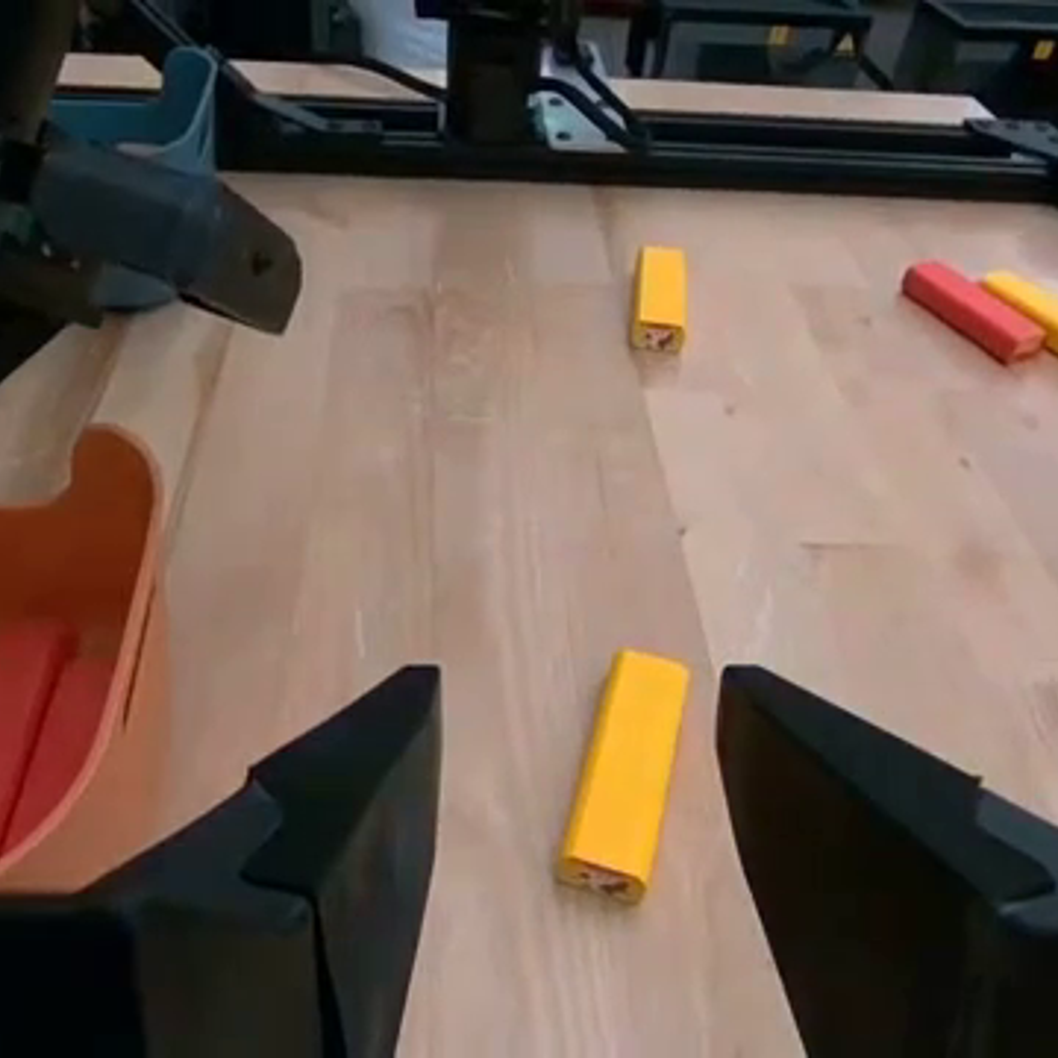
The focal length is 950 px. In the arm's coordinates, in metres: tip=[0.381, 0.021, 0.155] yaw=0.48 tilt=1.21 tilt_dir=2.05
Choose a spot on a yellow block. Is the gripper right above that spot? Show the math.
Yellow block: pixel (627, 771)
Where the gripper would land: below the picture
Error right in the picture ~ 0.026 m
Error up in the picture ~ 0.089 m
Picture right, in the arm's axes = (cos(yaw), sin(yaw)) = (cos(0.48), sin(0.48)) = (0.887, 0.462)
Picture up, in the arm's axes = (-sin(yaw), cos(yaw)) = (-0.462, 0.887)
Move = error right * picture right + error up * picture up = 0.026 * (0.887, 0.462) + 0.089 * (-0.462, 0.887) = (-0.018, 0.091) m
Goal = tip + move = (0.381, 0.021) + (-0.018, 0.091) = (0.363, 0.112) m
Length of the move = sqrt((-0.018)**2 + 0.091**2) = 0.093 m
Lined up (within 0.02 m)? 0.093 >= 0.02, so no
